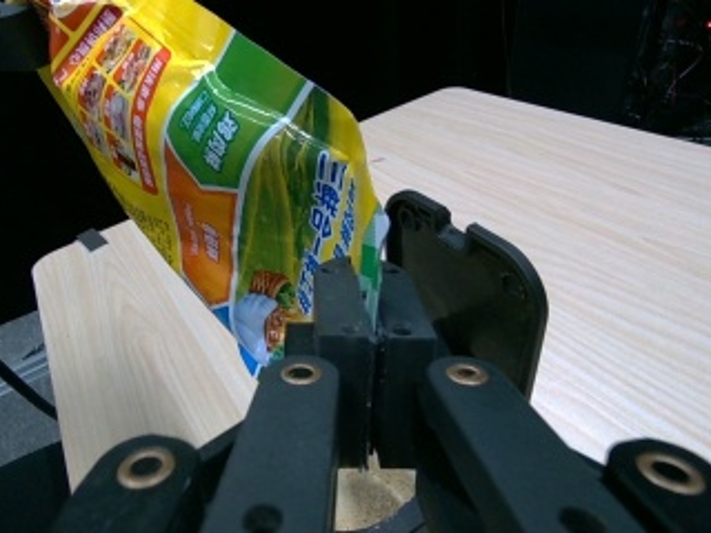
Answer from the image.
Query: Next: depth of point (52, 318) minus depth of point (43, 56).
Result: 205 millimeters
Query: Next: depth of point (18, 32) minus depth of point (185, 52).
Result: 42 millimeters
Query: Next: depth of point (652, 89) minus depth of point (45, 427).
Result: 526 millimeters
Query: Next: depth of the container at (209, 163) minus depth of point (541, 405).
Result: -135 millimeters
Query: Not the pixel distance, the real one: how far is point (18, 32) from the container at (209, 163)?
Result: 119 millimeters
